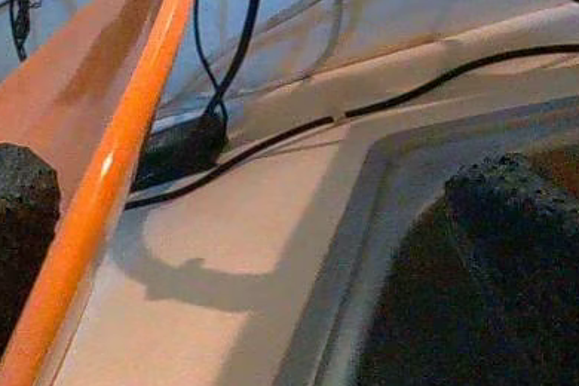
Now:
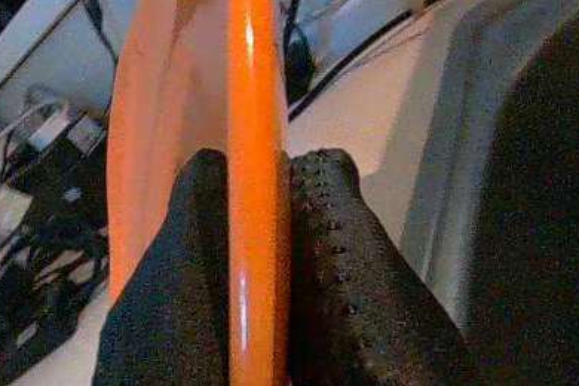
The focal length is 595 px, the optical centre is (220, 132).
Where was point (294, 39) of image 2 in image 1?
[216, 110]
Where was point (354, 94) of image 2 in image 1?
[260, 183]
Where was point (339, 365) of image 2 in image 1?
on the gripper
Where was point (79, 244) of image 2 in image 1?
out of view
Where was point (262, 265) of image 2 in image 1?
moved
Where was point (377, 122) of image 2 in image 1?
[279, 219]
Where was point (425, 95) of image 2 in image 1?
[330, 207]
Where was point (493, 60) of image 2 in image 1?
[400, 192]
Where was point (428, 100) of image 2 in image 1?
[332, 212]
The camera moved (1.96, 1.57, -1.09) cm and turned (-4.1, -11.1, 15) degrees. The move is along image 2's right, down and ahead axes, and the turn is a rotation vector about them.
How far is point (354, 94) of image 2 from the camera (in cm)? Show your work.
In image 1: (260, 183)
Lens distortion: small
Corrected for the turn = (260, 183) rotated by (4.1, 11.1, -15) degrees = (384, 114)
Parallax in x = 384 − 354 = 30 px
Pixels from centre = 384 − 220 = 164 px
Depth = (focal length × move right − pixels from centre × move ahead) / parallax = (595 × 1.96 − 164 × (-1.09)) / 30 = (1166.2 − (-178.76)) / 30 = 1344.96 / 30 = 44.8 cm
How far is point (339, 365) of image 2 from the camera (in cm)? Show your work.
In image 1: it moves with the camera, so can't triangulate
Depth ≈ 6.1 cm
